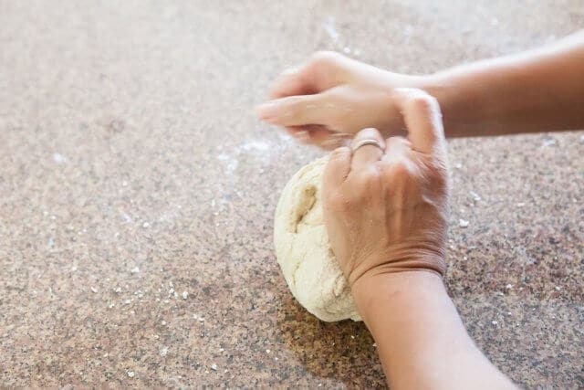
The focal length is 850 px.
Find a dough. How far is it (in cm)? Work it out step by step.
Location: (310, 248)
Edges: (294, 175), (327, 320)
Size in pixels = √((327 − 294)² + (320 − 175)²) = 149 px
Real size ≈ 10.5 cm
Distance from the camera = focal length × real size / size in pixels = 850 × 10.5 / 149 = 59.9 cm
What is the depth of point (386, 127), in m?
0.627
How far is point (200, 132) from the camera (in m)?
0.752
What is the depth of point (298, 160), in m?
0.733
